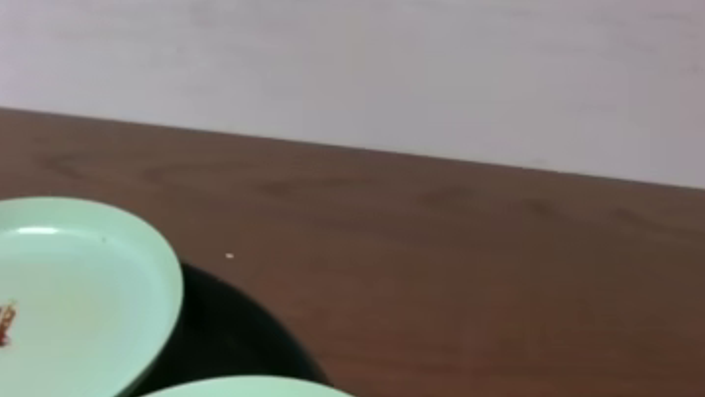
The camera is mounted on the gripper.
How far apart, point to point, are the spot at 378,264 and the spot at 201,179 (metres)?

About 0.182 m

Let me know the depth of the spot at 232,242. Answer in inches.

About 17.9 in

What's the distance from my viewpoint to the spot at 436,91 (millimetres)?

About 580 mm

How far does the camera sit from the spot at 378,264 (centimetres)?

About 44.2 cm

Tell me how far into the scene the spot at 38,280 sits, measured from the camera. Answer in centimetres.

About 36.2 cm

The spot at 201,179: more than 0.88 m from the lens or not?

No

